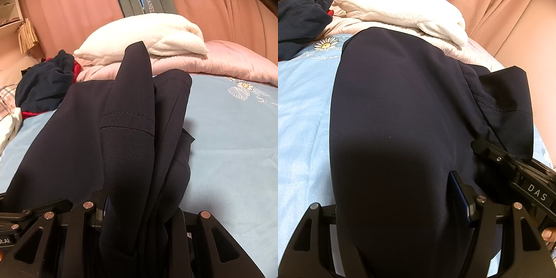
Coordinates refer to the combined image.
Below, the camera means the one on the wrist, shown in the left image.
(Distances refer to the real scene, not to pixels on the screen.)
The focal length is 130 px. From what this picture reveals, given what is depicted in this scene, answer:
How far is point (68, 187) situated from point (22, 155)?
26.1 cm

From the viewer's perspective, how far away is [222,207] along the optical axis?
0.375 feet

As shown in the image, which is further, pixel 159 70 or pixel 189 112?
pixel 159 70

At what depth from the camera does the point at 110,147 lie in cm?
6.5

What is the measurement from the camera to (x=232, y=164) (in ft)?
0.478

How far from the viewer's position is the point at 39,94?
1.271 ft

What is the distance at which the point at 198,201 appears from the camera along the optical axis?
5.05 inches

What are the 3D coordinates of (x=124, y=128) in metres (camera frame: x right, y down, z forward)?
(-0.007, -0.005, 0.065)

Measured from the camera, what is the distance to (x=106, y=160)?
0.214ft

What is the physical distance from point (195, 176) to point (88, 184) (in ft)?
0.429

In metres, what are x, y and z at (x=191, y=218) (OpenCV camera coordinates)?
(0.035, 0.050, 0.069)

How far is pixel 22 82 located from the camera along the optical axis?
37.2cm

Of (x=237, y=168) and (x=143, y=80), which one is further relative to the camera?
(x=237, y=168)

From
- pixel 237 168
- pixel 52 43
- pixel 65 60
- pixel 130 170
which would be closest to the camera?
pixel 130 170

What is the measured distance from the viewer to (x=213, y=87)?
27.9 cm

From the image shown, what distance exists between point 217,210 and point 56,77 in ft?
1.771

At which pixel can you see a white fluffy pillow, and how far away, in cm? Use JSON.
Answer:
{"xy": [148, 38], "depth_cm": 32.8}
